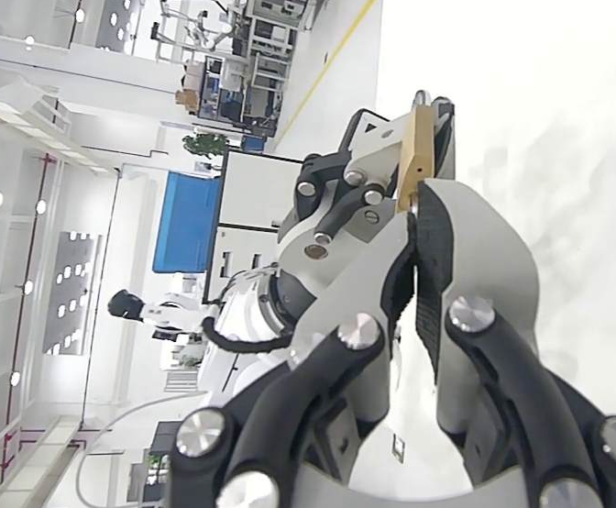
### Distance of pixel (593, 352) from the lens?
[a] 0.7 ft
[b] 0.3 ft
[a] 0.7 ft

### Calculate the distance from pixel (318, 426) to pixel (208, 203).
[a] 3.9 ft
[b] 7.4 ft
[b] 7.4 ft

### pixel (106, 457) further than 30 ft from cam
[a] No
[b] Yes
[a] No

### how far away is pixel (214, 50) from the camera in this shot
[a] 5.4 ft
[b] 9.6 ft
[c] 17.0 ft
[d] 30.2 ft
[c] 17.0 ft

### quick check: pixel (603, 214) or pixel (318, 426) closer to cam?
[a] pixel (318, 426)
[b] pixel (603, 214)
[a] pixel (318, 426)

